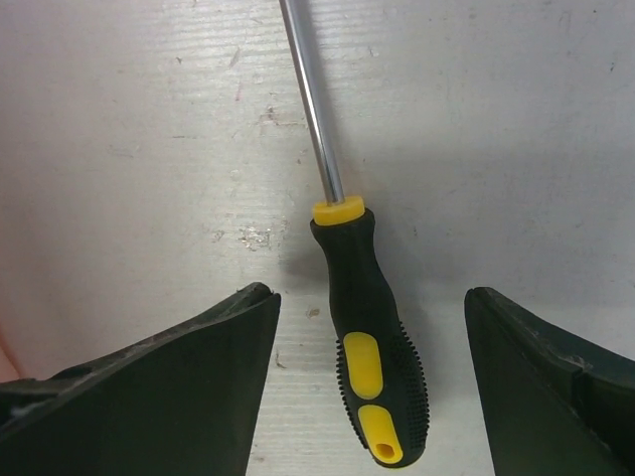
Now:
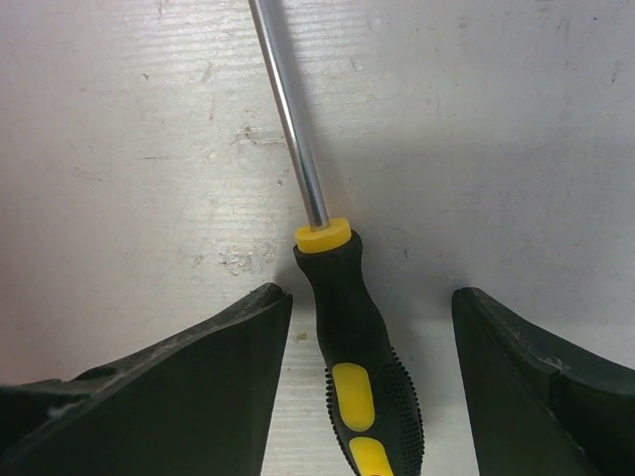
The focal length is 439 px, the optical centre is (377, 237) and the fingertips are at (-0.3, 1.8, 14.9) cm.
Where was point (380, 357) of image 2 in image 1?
[389, 329]
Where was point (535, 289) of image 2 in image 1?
[538, 269]
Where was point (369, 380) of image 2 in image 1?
[379, 350]
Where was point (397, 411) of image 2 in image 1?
[404, 380]
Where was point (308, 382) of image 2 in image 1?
[319, 358]
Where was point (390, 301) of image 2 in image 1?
[399, 278]
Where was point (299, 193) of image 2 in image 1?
[317, 171]
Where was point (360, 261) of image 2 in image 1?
[372, 236]
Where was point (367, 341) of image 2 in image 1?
[378, 312]
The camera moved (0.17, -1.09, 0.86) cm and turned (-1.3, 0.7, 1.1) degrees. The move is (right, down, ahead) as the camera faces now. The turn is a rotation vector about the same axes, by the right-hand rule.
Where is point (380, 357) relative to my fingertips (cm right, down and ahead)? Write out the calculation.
Same point in image 1: (389, 329)
Lens distortion: small
With the camera's turn undone = (389, 329) rotated by (1.3, -0.7, -1.1) degrees = (385, 318)
Parallax in y = 318 - 357 = -39 px
Pixels from centre = 318 - 237 = 81 px
Depth = (focal length × move down - pixels from centre × move ahead) / parallax = (439 × (-1.09) - 81 × 0.86) / (-39) = (-478.51 - 69.66) / (-39) = -548.17 / (-39) = 14.1 cm
Right of the camera = (x - centre x) × depth / focal length = (380 - 377) × 14.1 / 439 = 0.1 cm
Down from the camera = (y - centre y) × depth / focal length = (357 - 237) × 14.1 / 439 = 3.9 cm
From the fingertips = (right, down, depth) - fingertips = (0.1, 3.9, 14.1) - (-0.3, 1.8, 14.9) = (0.4, 2.1, -0.8) cm
If I closed now, would that point be between the fingertips? yes
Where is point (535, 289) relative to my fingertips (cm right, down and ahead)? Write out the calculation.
Same point in image 1: (538, 269)
Lens distortion: small
With the camera's turn undone = (538, 269) rotated by (1.3, -0.7, -1.1) degrees = (532, 256)
Parallax in y = 256 - 289 = -33 px
Pixels from centre = 256 - 237 = 19 px
Depth = (focal length × move down - pixels from centre × move ahead) / parallax = (439 × (-1.09) - 19 × 0.86) / (-33) = (-478.51 - 16.34) / (-33) = -494.85 / (-33) = 15.0 cm
Right of the camera = (x - centre x) × depth / focal length = (535 - 377) × 15.0 / 439 = 5.4 cm
Down from the camera = (y - centre y) × depth / focal length = (289 - 237) × 15.0 / 439 = 1.8 cm
From the fingertips = (right, down, depth) - fingertips = (5.4, 1.8, 15.0) - (-0.3, 1.8, 14.9) = (5.7, 0.0, 0.1) cm
If I closed now, would that point be between the fingertips? no
